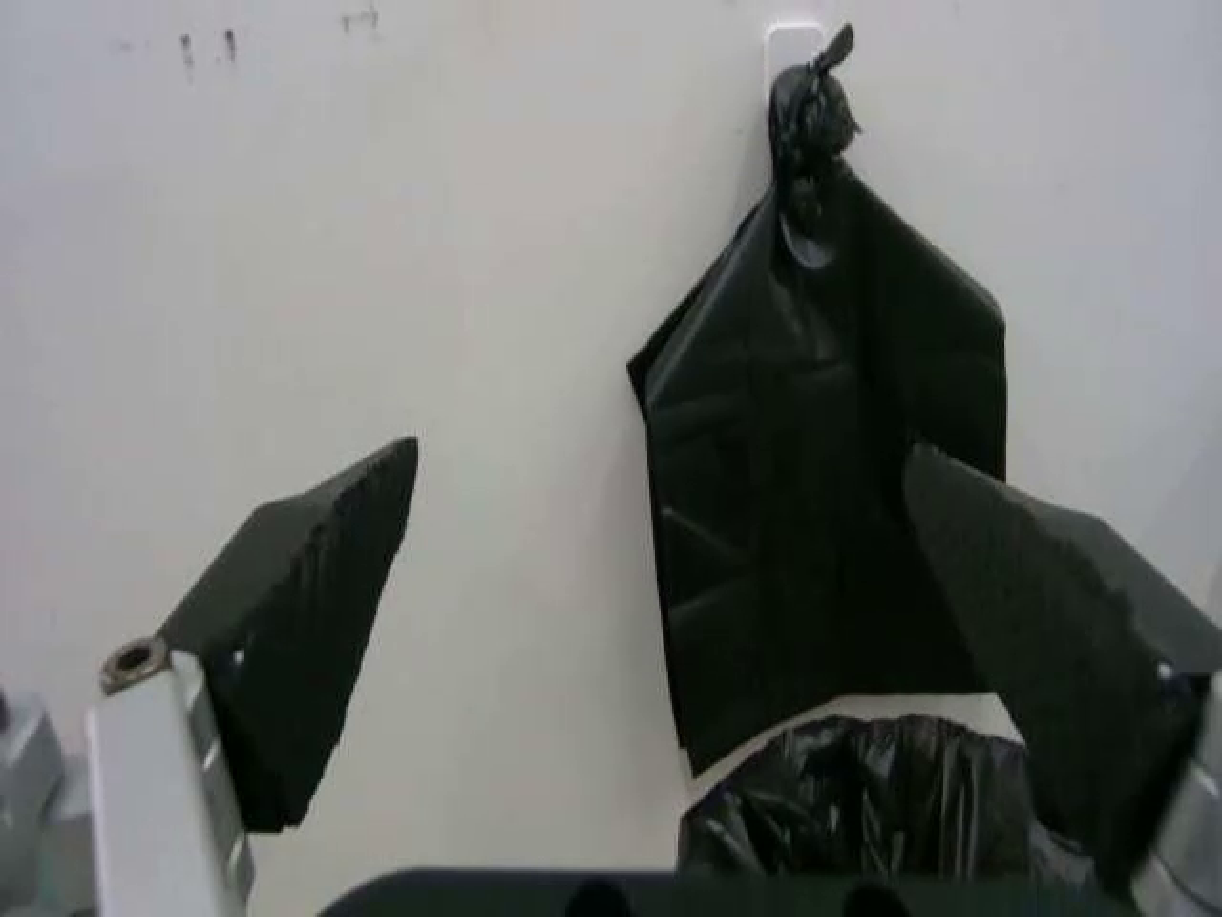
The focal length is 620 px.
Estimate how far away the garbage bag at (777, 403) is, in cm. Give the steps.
Physical size: about 29.8 cm
Edges: (647, 420), (1003, 374)
Size in pixels = sqrt((1003 - 647)^2 + (420 - 374)^2) = 359 px
Depth = focal length * physical size / size in pixels = 620 * 29.8 / 359 = 51.5 cm
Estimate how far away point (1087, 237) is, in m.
0.552
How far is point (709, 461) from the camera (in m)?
0.500
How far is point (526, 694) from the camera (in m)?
0.554
